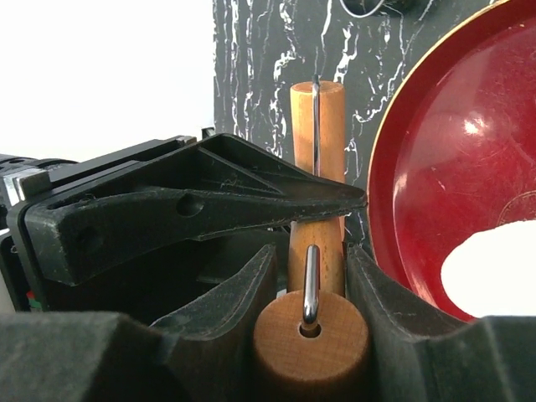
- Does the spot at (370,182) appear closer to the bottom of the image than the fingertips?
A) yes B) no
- B)
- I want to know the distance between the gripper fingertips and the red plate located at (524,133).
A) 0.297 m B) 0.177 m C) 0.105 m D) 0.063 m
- B)
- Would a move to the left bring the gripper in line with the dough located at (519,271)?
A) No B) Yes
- A)
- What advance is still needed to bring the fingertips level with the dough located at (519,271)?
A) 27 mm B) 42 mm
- B)
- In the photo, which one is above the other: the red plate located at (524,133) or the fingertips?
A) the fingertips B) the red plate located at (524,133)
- B)
